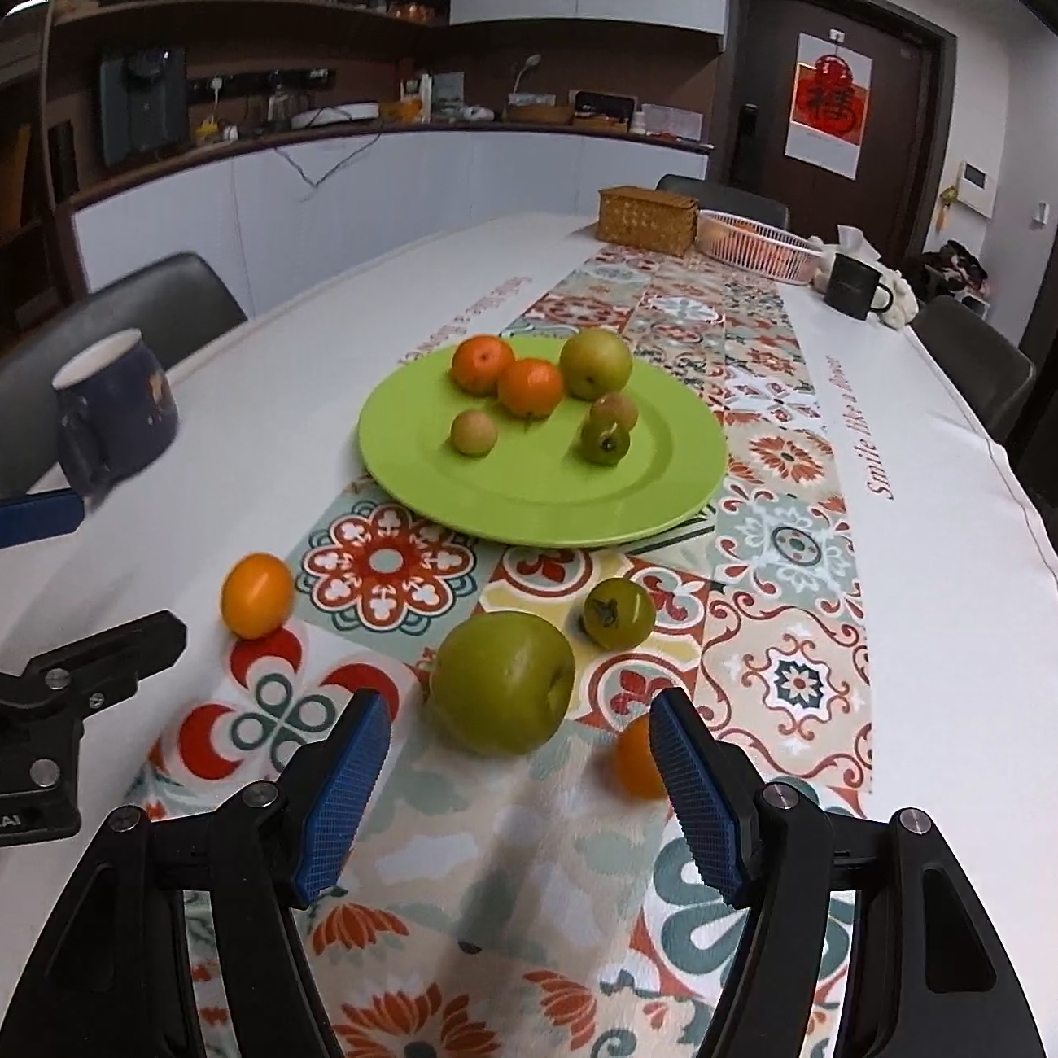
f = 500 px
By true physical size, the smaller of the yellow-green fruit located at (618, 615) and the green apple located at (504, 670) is the yellow-green fruit.
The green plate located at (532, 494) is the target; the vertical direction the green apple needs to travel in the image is up.
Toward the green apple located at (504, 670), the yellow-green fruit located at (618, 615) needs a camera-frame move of 42 mm to the left, 12 mm down and 41 mm back.
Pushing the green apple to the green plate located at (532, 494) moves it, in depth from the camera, farther
